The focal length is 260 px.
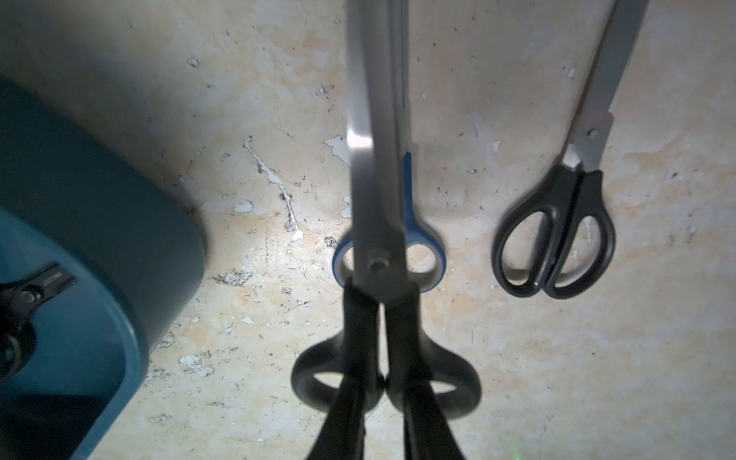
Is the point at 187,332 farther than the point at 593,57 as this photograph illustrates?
Yes

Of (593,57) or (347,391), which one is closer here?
(347,391)

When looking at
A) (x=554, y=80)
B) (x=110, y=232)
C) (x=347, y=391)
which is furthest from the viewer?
(x=554, y=80)

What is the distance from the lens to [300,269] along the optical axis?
0.528 feet

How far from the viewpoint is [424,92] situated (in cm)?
12.4

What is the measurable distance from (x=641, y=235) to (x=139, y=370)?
25.9cm

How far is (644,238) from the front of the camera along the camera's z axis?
155mm

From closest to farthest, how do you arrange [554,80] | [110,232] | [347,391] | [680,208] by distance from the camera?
[347,391]
[110,232]
[554,80]
[680,208]

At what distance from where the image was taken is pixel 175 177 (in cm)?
13.9

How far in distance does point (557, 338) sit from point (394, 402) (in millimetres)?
168

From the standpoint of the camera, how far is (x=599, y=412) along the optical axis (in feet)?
0.71

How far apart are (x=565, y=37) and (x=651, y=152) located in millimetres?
76

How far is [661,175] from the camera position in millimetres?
141

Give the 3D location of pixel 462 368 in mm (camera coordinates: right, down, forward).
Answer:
(31, 42, 85)

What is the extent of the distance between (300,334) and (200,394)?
10.0 centimetres

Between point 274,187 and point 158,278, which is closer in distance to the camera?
point 158,278

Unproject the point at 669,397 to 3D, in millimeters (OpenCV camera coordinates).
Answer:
(240, 125, 209)

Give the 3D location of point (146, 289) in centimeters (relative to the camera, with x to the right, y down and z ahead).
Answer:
(-9.0, 2.2, 10.7)

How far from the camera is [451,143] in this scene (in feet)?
0.44

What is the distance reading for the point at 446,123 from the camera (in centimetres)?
13.0

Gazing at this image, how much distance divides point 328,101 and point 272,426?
23.7 centimetres

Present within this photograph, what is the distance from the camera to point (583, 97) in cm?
12.6

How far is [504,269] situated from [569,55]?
0.11 m
